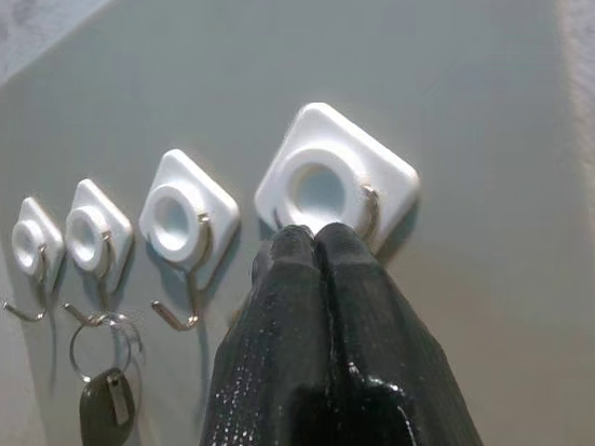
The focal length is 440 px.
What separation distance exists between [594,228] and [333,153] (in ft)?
0.19

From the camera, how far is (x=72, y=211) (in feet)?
0.62

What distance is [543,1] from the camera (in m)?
0.09

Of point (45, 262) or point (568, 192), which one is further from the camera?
point (45, 262)

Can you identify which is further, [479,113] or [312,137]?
[312,137]

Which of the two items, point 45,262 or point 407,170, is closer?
point 407,170

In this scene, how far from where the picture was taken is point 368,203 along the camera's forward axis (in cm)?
11.1

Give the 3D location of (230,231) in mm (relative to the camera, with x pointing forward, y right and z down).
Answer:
(145, -22, 3)

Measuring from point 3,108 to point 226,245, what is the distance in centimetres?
17.6

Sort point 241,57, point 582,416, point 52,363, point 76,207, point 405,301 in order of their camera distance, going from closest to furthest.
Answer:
point 405,301
point 582,416
point 241,57
point 76,207
point 52,363

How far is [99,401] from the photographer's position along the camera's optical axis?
0.595 feet

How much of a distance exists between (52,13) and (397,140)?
176 millimetres

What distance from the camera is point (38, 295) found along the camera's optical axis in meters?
0.24

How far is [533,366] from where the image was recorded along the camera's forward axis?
100 millimetres

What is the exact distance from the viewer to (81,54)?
18.3 centimetres

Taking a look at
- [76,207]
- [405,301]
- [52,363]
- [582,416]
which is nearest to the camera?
[405,301]

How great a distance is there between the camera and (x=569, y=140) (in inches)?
3.56

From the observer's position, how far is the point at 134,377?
19.2cm

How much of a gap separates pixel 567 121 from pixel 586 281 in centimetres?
3.3

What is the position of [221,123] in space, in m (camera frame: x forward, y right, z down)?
(0.140, -0.024, -0.032)

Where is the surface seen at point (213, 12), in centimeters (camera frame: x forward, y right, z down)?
(13.6, -2.6, -6.6)

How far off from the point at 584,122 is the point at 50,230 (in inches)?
8.71

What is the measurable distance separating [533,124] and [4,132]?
257 millimetres
